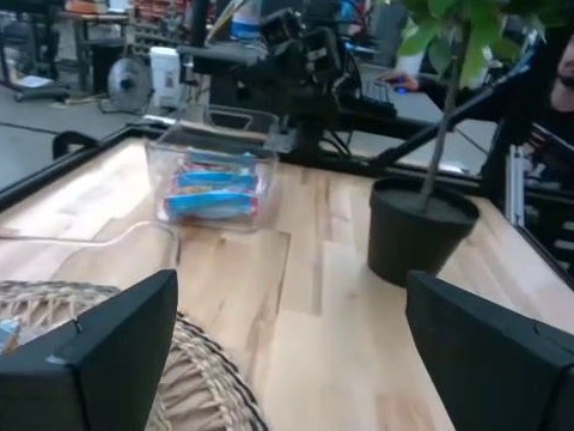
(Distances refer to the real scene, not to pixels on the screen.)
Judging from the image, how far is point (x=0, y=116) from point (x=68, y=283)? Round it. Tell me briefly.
I get 335 centimetres.

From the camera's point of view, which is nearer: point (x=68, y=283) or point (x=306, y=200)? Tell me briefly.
Should be point (x=68, y=283).

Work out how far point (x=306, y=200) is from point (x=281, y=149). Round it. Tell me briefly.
It comes to 16 centimetres.

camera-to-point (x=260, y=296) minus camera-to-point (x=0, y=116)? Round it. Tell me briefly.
Something like -249 centimetres.

